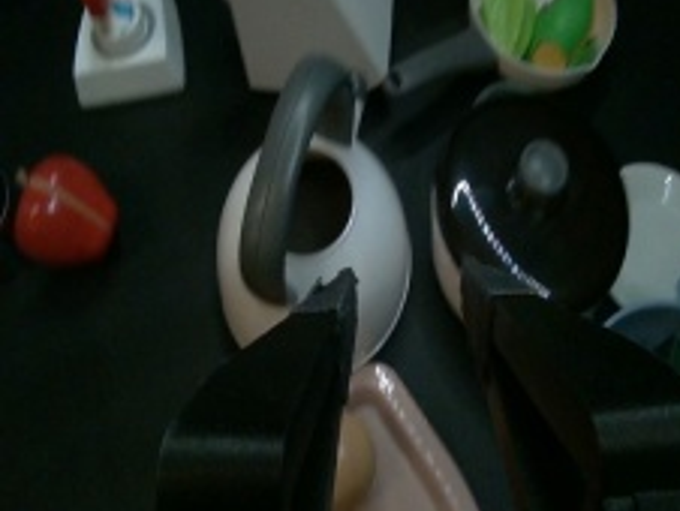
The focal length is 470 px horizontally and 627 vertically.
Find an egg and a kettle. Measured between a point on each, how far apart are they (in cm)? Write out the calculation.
Egg: pixel (353, 479), depth ~ 23.3 cm
Kettle: pixel (314, 202), depth ~ 27.1 cm
Offset in the image plane ~ 10.7 cm
Depth offset = 27.1 - 23.3 = 3.8 cm
Straight-line distance = sqrt(offset in the image plane**2 + depth offset**2) = sqrt(10.7**2 + 3.8**2) = 11.4 cm
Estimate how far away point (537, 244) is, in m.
0.257
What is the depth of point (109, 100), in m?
0.353
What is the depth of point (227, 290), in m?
0.265
